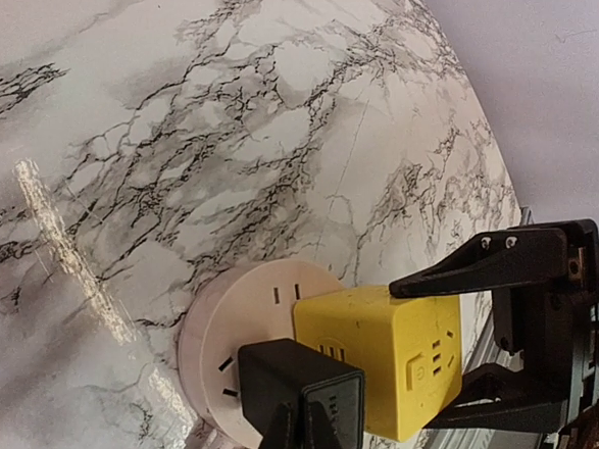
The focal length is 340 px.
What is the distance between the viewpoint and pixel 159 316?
15.2 centimetres

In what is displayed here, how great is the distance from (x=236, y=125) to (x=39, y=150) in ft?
0.372

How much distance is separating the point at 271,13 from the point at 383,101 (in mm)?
131

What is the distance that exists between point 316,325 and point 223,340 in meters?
0.041

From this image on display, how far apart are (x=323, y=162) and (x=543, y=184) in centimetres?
53.1

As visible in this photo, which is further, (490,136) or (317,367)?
(490,136)

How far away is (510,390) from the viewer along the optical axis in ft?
0.457

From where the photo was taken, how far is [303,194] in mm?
223

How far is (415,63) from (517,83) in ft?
0.835

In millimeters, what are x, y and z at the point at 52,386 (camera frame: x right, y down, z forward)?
(-109, 70, 113)

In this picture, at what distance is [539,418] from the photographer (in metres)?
0.117

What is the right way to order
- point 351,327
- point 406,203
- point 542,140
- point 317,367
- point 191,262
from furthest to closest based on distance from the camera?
point 542,140 > point 406,203 > point 191,262 > point 351,327 > point 317,367

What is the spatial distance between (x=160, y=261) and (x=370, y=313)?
10.1 cm

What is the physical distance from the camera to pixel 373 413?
4.79 inches

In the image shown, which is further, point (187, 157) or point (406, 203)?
point (406, 203)

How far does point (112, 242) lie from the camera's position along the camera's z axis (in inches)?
5.72

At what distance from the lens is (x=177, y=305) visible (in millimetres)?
159

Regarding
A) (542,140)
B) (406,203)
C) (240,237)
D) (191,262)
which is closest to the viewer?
(191,262)

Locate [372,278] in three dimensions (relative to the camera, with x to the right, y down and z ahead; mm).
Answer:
(54, 39, 249)

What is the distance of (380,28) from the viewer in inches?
13.43

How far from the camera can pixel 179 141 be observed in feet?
0.576

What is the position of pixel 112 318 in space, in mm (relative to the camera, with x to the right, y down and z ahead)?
(-86, 43, 138)

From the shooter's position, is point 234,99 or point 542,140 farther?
point 542,140
